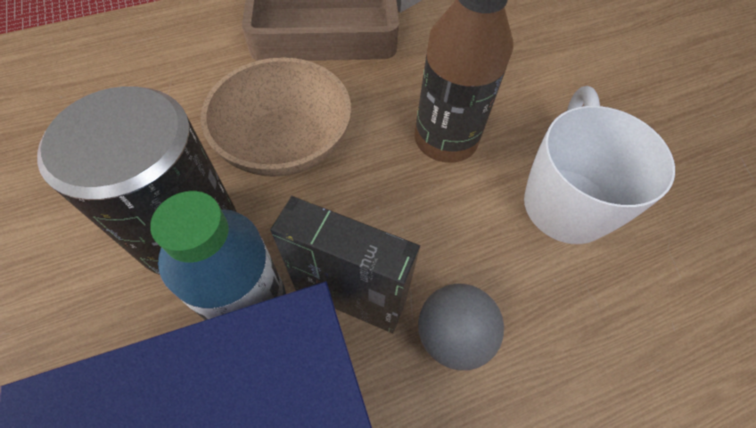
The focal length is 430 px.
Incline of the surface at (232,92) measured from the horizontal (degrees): 66°
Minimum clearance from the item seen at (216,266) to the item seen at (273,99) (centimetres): 6 centimeters
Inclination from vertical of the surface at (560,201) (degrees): 4°
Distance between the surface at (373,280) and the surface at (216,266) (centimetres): 7 centimeters
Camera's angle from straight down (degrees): 30°
